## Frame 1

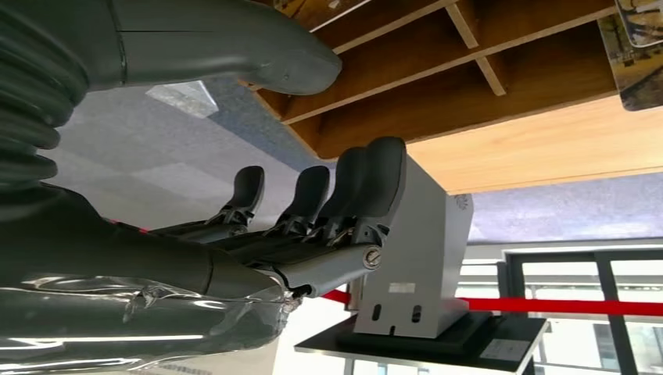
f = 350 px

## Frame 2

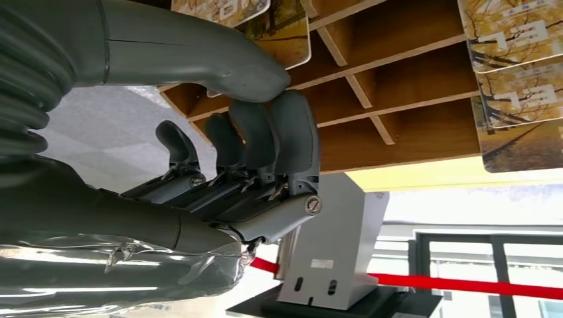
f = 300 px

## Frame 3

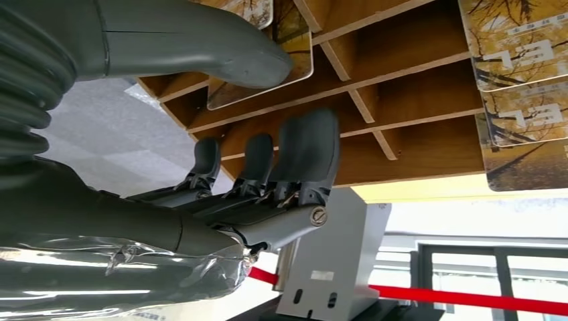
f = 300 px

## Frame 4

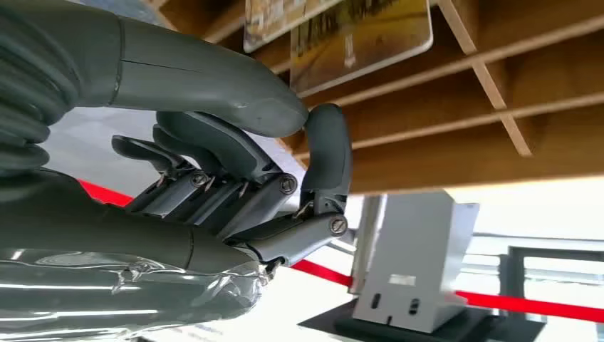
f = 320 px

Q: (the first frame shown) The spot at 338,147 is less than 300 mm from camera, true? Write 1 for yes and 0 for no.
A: 1
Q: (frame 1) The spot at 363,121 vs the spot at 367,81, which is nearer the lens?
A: spot at 367,81
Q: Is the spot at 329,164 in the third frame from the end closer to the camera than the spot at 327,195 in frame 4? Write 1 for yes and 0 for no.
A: 0
